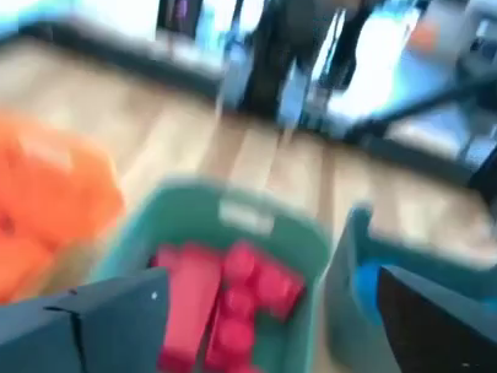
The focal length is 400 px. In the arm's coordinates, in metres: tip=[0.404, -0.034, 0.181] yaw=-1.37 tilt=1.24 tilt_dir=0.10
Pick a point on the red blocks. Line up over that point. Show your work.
Red blocks: at (216, 329)
Where the gripper would land: below the image
Error right in the image ~ 0.019 m
Error up in the image ~ 0.094 m
Image right, in the arm's axes = (cos(yaw), sin(yaw)) = (cos(-1.37), sin(-1.37)) = (0.199, -0.980)
Image up, in the arm's axes = (-sin(yaw), cos(yaw)) = (0.980, 0.199)
Move = error right * image right + error up * image up = 0.019 * (0.199, -0.980) + 0.094 * (0.980, 0.199) = (0.096, 0.000) m
New position = tip + move = (0.404, -0.034) + (0.096, 0.000) = (0.500, -0.034) m
Distance to move = sqrt(0.096**2 + 0.000**2) = 0.096 m
Already lined up (within 0.02 m)? 0.096 >= 0.02, so no
